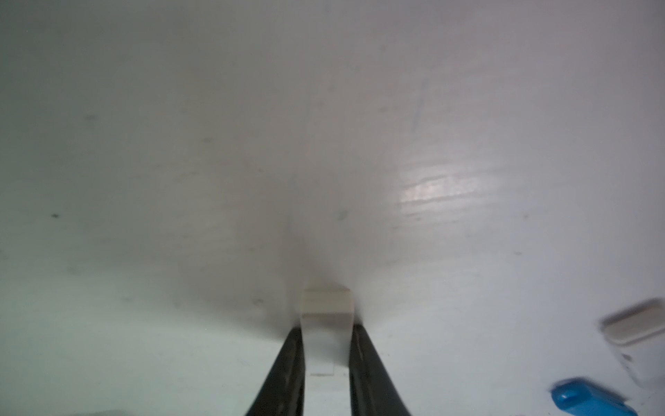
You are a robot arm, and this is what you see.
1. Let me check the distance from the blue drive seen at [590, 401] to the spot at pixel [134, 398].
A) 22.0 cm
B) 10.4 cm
A
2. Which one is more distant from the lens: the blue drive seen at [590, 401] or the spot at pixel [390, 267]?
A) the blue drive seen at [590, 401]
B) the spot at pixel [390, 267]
A
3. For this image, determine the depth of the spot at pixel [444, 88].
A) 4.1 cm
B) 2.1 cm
A
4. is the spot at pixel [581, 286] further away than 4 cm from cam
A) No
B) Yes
B
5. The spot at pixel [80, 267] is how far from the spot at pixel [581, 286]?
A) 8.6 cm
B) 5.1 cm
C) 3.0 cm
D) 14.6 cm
D
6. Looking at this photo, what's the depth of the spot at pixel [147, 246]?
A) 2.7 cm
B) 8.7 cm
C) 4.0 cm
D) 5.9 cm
D
